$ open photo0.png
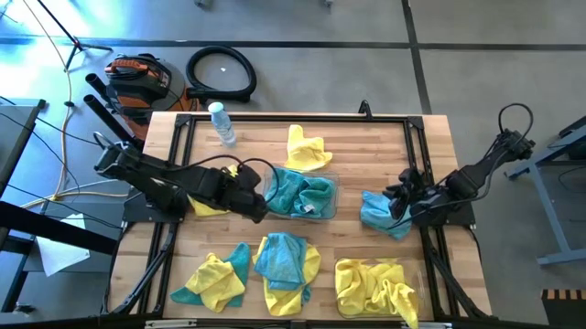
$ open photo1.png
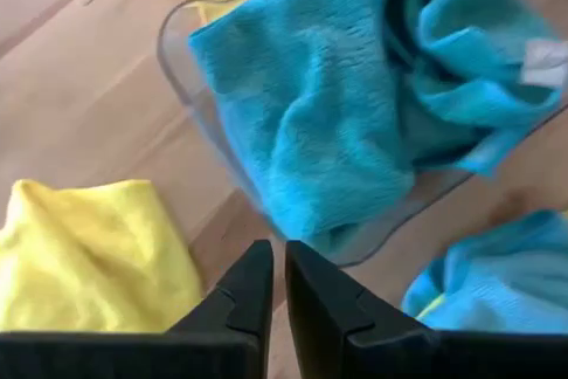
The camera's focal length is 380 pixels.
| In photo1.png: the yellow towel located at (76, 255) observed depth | 268 mm. |
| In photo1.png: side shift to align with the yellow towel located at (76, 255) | 132 mm left. |
